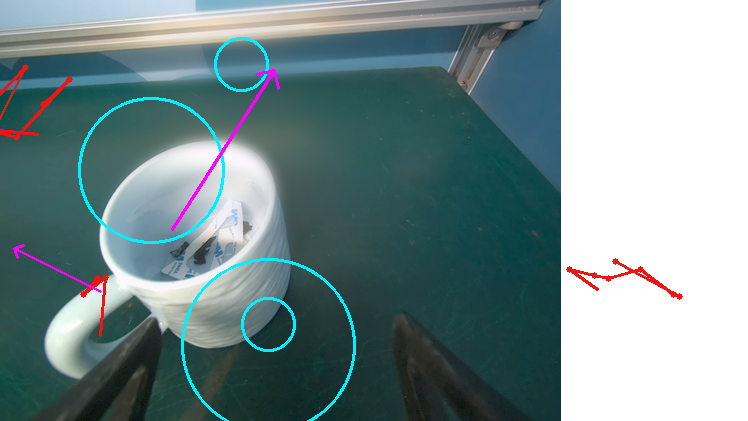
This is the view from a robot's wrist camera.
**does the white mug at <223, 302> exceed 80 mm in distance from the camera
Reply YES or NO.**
YES.

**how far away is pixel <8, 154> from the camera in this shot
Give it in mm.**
290 mm.

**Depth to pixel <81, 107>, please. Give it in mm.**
349 mm.

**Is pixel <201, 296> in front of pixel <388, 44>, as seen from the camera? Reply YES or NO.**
YES.

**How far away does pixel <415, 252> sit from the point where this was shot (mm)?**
194 mm.

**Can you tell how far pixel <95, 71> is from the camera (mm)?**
382 mm.

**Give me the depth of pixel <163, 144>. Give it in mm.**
289 mm.

